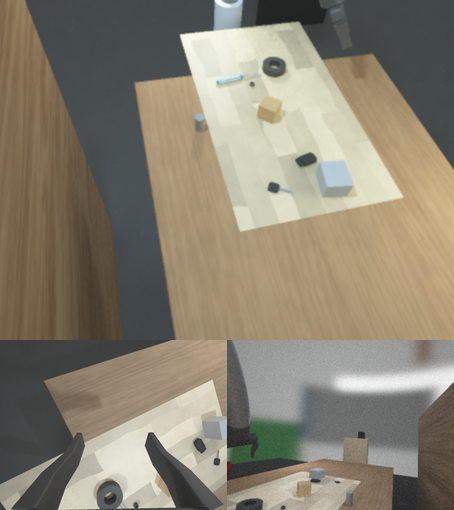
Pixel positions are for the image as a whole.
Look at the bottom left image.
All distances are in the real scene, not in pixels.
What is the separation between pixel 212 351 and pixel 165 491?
474mm

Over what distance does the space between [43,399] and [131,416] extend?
1005 millimetres

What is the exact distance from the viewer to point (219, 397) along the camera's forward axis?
0.317 meters

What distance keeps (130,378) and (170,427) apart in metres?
0.192

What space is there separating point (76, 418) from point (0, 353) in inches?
49.14

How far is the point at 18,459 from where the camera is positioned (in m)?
0.861

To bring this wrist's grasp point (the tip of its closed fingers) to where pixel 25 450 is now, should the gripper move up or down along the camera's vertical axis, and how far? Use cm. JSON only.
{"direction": "down", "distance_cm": 22.7}

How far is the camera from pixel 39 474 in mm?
204

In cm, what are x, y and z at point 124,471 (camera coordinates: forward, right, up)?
(25.0, 3.2, -13.0)

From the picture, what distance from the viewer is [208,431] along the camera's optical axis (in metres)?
0.295

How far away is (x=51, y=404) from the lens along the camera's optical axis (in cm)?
90.2

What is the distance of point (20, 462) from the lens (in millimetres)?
866

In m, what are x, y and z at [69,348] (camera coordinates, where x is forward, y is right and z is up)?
(0.917, -0.448, 0.777)

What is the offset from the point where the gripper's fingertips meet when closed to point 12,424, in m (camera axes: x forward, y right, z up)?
(0.723, -0.948, 0.024)

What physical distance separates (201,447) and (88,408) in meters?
0.374

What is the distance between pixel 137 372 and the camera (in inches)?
9.68

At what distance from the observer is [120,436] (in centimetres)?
24.3

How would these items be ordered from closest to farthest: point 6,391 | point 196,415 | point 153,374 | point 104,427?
1. point 104,427
2. point 153,374
3. point 196,415
4. point 6,391

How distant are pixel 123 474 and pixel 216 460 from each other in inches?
13.75

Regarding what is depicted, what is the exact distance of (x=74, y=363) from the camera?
0.933 metres

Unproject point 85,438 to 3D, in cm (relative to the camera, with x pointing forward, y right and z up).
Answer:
(22.3, -7.0, -3.3)

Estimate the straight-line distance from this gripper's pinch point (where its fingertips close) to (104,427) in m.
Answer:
0.121

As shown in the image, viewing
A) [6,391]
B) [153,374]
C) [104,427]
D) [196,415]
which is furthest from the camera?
[6,391]

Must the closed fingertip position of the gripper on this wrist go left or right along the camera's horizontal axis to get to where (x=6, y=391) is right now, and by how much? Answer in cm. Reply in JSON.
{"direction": "left", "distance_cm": 97.4}

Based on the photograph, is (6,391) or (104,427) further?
(6,391)

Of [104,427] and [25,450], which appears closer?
[104,427]
